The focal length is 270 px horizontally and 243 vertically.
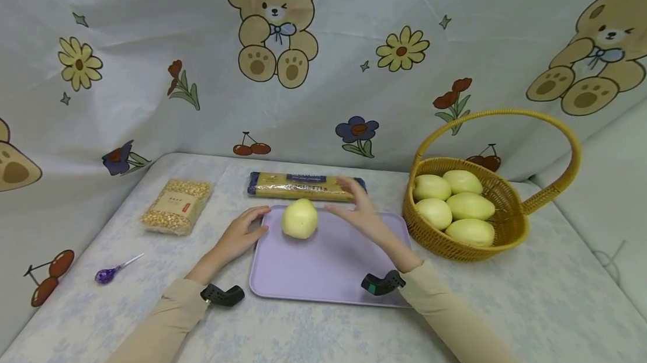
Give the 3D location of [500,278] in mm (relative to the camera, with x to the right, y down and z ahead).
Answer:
(328, 201, 537)

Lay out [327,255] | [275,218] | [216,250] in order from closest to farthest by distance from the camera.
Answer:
[216,250] → [327,255] → [275,218]

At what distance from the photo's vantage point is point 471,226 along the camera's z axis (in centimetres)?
54.2

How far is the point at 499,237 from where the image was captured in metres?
0.595

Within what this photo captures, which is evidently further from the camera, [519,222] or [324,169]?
[324,169]

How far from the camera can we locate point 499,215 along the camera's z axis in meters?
0.623

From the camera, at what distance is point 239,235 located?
1.640ft

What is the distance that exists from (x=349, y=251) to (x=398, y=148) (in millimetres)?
325

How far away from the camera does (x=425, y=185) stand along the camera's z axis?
2.018 ft

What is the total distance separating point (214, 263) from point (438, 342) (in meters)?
0.385

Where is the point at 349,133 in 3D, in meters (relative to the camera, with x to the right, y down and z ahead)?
(0.061, -0.127, 0.658)

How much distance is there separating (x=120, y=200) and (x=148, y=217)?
0.122m

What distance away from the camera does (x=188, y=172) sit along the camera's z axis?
2.209 feet

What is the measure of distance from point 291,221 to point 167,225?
24.1 cm

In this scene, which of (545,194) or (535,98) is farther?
(535,98)

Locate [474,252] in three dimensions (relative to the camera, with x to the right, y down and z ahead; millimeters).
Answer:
(261, 137, 497)

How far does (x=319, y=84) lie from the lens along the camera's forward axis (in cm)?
56.1

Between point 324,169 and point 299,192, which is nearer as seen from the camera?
point 299,192

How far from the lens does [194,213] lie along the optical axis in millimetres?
553

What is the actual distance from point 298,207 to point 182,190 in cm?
25.6

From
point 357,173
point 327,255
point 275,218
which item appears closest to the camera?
point 327,255

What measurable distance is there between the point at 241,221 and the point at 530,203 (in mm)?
551

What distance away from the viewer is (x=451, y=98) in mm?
601
